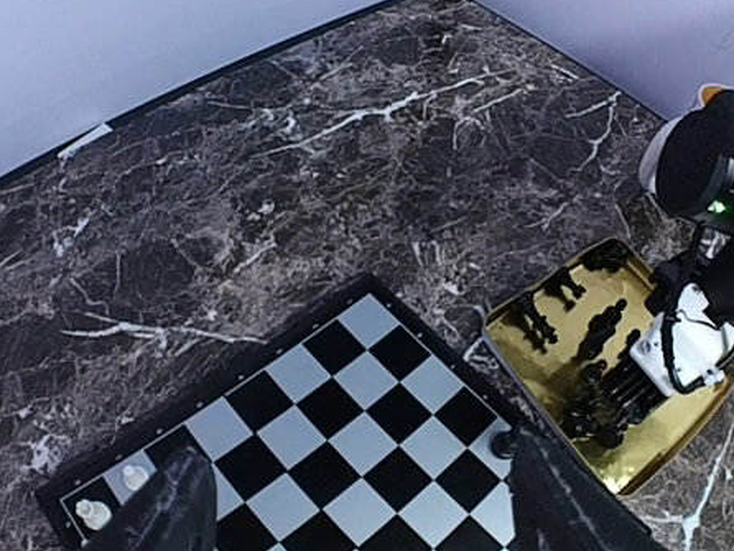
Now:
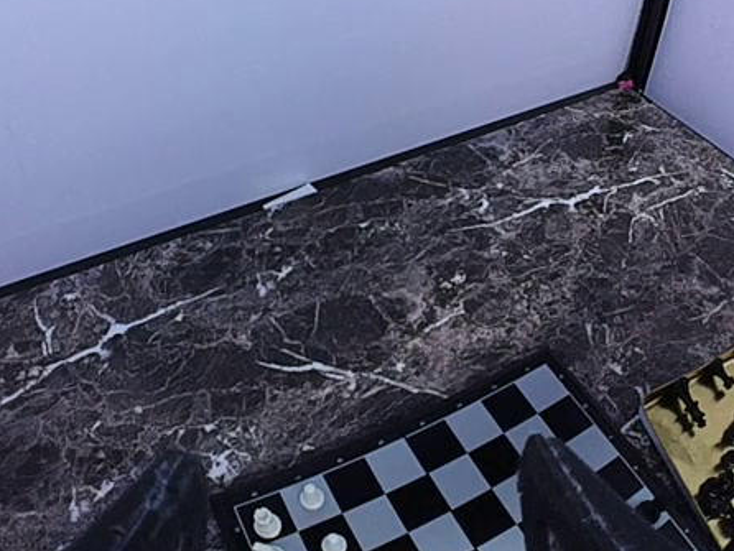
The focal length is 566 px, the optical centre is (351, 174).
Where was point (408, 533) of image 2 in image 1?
[246, 503]
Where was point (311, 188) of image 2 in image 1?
[106, 128]
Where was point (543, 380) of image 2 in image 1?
[370, 312]
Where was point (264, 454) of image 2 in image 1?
[83, 434]
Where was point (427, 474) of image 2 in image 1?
[254, 434]
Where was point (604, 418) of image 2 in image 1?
[443, 346]
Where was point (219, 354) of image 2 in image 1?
[23, 328]
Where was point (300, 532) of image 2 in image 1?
hidden
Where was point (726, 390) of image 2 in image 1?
[576, 299]
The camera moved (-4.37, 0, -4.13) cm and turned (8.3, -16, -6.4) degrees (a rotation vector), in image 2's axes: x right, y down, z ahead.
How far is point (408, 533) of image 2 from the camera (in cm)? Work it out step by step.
Match in image 1: (246, 503)
Lens distortion: too large to triangulate
Depth ~ 31.1 cm
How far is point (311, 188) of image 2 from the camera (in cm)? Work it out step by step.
Match in image 1: (106, 128)
Lens distortion: too large to triangulate
Depth ~ 62.3 cm
